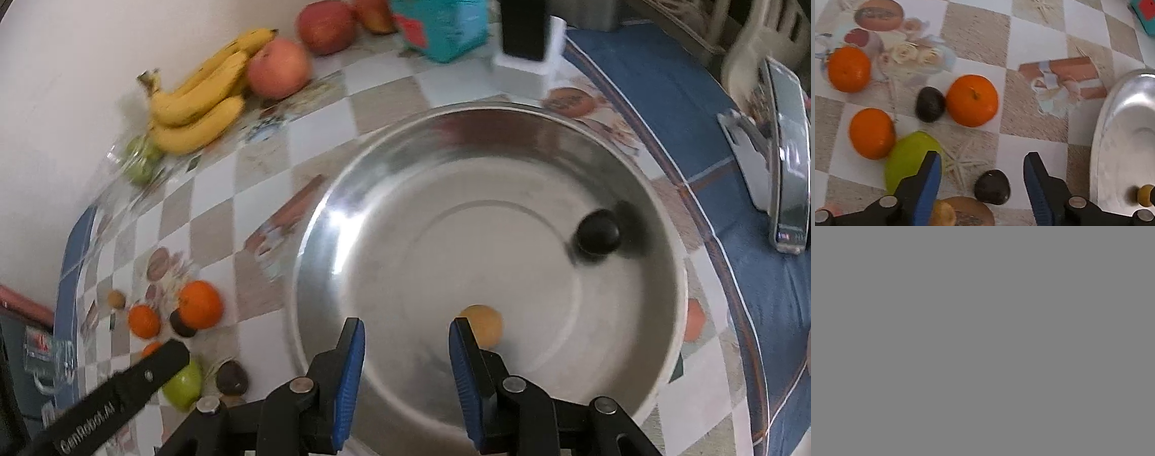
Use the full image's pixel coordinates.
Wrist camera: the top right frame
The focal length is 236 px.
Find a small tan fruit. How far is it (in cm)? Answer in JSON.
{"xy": [942, 216], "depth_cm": 14.3}
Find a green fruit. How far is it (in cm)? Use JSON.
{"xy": [911, 159], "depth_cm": 14.1}
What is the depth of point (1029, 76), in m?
0.218
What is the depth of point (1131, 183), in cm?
20.4
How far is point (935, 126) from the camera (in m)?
0.185
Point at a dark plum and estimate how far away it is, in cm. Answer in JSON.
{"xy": [992, 186], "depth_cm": 16.0}
